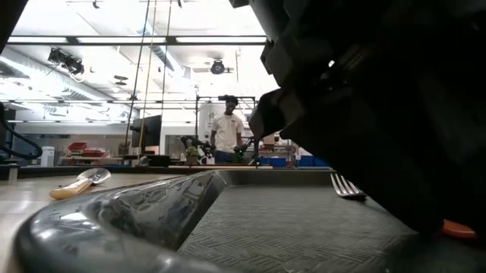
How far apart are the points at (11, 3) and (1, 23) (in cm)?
3.1
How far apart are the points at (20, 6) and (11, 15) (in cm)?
1.8
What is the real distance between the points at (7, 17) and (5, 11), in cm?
0.7
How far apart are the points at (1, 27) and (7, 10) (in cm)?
2.7
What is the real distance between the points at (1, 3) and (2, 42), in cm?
5.6
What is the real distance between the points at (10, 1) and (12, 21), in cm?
2.8
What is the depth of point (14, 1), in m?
0.30
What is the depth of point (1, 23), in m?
0.31
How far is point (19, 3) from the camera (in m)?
0.30
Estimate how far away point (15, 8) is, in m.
0.30
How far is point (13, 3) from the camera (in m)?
0.30
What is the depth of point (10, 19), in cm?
31.1
